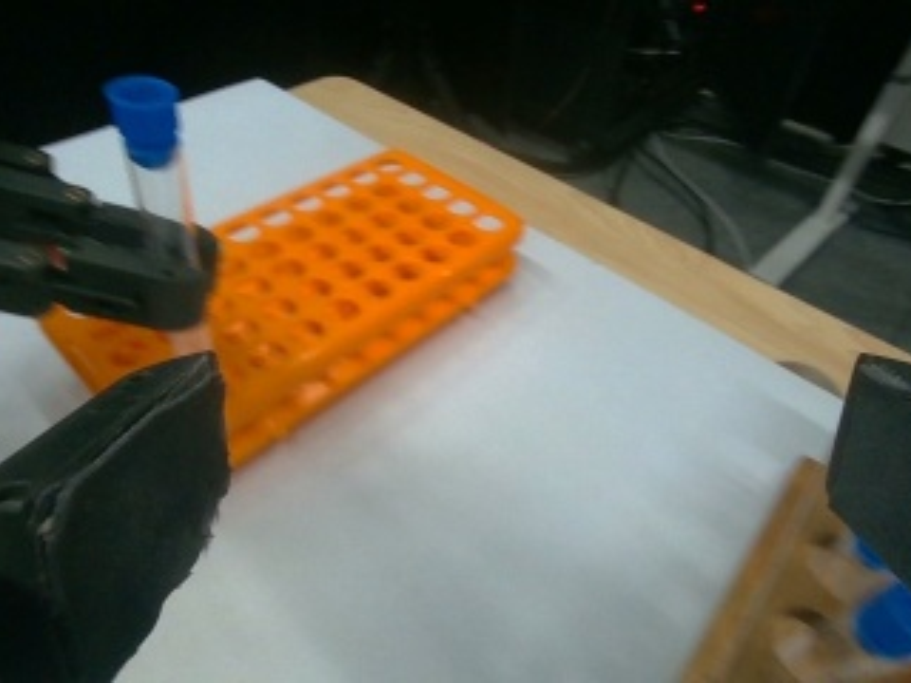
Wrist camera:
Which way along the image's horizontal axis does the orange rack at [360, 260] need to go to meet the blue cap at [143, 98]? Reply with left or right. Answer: Left.
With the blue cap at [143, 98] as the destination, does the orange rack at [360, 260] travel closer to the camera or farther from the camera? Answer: Closer.
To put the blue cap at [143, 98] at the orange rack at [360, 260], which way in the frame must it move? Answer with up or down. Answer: Down.
